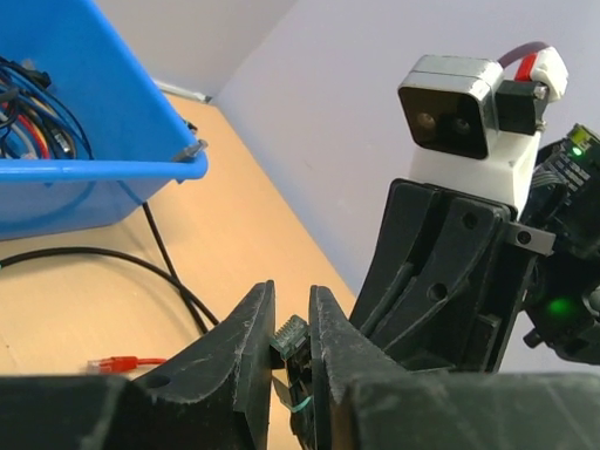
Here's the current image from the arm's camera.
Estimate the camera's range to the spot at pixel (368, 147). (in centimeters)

Around 84.2 centimetres.

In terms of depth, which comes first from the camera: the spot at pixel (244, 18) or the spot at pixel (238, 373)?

The spot at pixel (238, 373) is closer.

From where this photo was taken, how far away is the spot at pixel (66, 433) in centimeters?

The spot at pixel (66, 433) sits about 3.1 centimetres away.

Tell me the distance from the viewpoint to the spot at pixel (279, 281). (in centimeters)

About 69.3 centimetres from the camera.

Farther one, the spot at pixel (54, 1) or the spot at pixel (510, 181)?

My answer is the spot at pixel (54, 1).

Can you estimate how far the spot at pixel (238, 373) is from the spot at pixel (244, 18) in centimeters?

roughly 86.4 centimetres

